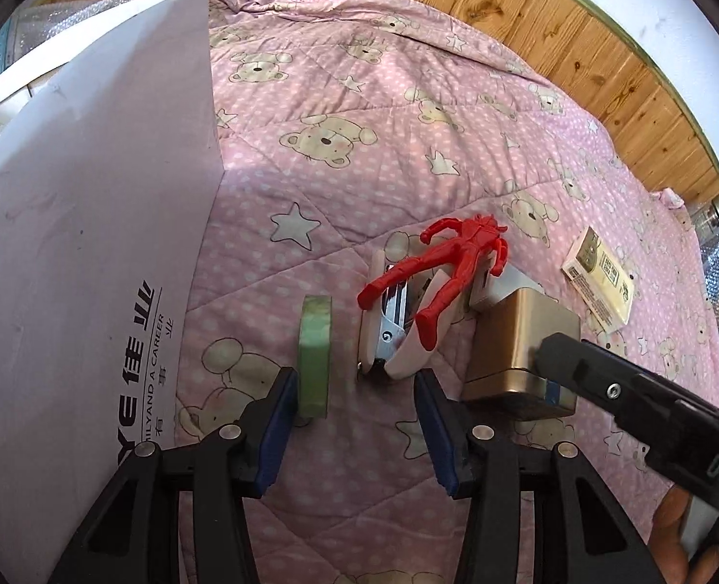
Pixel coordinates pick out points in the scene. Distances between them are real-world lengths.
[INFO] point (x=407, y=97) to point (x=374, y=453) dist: 28.7 cm.
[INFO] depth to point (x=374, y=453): 11.9 cm.
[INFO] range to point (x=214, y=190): 15.1 cm.
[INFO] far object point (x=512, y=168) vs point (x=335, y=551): Point (x=512, y=168).
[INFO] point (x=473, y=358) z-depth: 14.2 cm.
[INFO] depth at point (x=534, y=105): 30.5 cm.
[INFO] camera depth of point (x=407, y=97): 23.8 cm.
